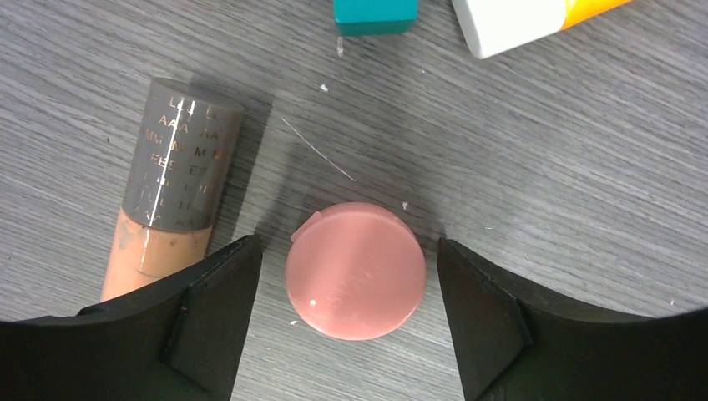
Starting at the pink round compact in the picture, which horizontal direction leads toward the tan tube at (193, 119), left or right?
left
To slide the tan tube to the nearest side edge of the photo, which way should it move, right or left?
left
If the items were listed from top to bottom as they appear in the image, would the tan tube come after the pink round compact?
no
